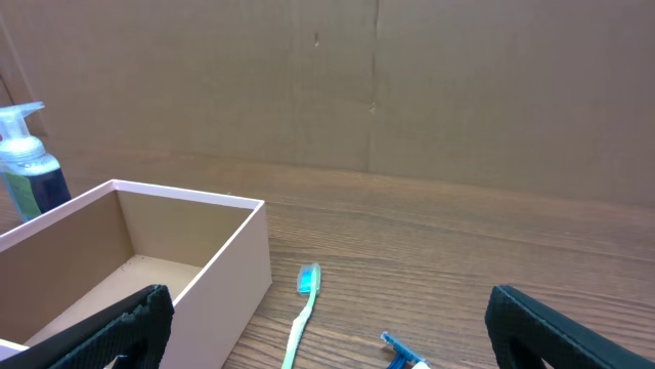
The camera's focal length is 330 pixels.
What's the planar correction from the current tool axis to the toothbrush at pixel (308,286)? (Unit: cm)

Left 2 cm, down 18 cm.

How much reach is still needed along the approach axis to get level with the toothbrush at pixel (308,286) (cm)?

~21 cm.

